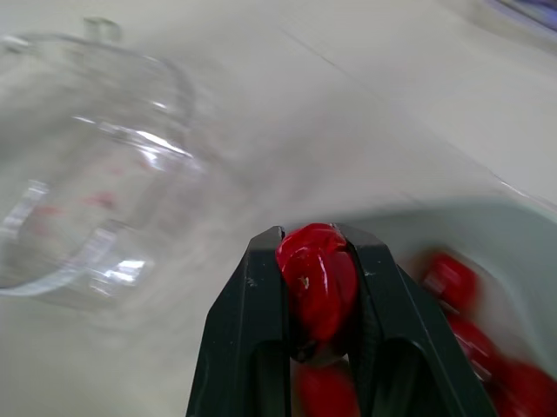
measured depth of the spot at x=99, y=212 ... 238 mm
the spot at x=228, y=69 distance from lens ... 294 mm
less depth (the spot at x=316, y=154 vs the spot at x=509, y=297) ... the spot at x=509, y=297
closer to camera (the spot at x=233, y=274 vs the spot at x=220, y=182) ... the spot at x=233, y=274
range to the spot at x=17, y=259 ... 223 mm
